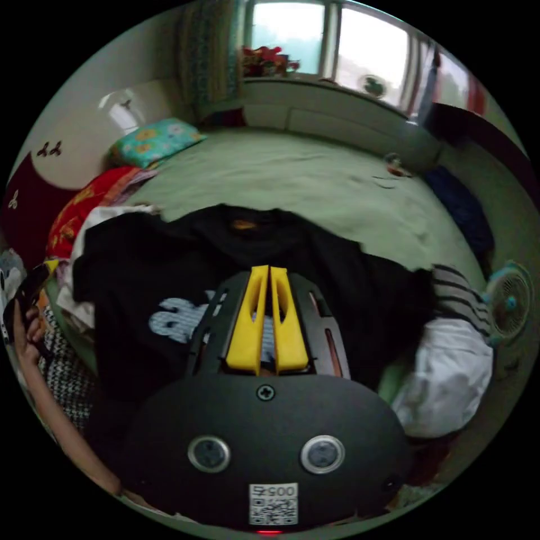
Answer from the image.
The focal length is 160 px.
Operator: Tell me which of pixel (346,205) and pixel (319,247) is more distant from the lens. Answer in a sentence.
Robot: Pixel (346,205) is the more distant one.
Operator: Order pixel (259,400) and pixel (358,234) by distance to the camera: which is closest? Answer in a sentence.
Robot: Pixel (259,400) is in front.
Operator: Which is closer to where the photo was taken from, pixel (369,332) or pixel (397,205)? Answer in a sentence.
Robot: The closer one is pixel (369,332).
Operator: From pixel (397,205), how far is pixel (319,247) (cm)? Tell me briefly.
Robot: Estimated: 53.4 cm.
